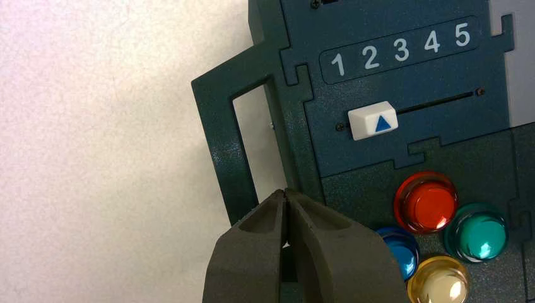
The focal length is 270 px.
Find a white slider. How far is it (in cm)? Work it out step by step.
Location: (373, 119)
Opposite edges: (350, 126), (396, 114)
Apparent size = sqrt((396 - 350)^2 + (126 - 114)^2) = 48 px
Real size: about 2.0 cm
Depth = focal length * real size / apparent size = 270 * 2.0 / 48 = 11.2 cm
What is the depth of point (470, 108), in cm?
13.3
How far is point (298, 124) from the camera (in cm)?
12.9
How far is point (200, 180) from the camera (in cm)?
21.8
